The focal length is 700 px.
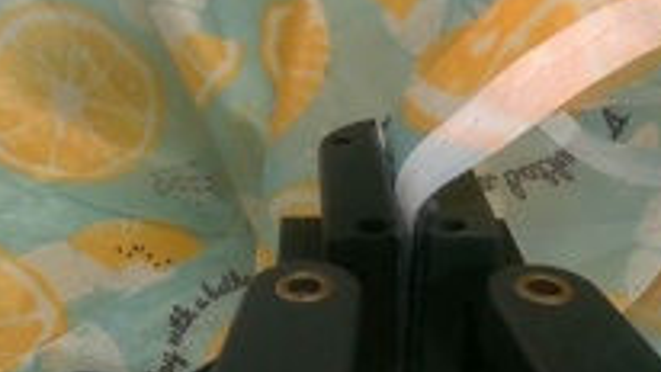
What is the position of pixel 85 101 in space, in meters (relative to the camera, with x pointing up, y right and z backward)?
(0.023, -0.066, -0.188)

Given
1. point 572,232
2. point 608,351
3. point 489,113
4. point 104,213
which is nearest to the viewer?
point 608,351

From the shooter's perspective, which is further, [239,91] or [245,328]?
[239,91]

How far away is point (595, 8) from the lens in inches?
4.39

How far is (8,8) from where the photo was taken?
18.4 centimetres

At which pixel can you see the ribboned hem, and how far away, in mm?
(556, 68), 105 mm

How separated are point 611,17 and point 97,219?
0.12 m

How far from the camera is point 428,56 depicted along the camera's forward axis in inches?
6.38

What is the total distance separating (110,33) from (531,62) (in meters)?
0.12

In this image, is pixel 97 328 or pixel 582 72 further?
pixel 97 328

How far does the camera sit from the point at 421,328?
8.7 centimetres

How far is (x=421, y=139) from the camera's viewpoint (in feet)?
0.36

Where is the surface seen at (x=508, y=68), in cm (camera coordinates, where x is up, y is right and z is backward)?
(1.8, 2.8, -10.9)

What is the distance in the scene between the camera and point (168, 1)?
6.52 inches

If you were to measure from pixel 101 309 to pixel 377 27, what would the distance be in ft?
0.29

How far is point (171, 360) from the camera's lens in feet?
0.46

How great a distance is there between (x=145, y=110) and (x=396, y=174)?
0.341 feet

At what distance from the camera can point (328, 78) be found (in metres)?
0.16
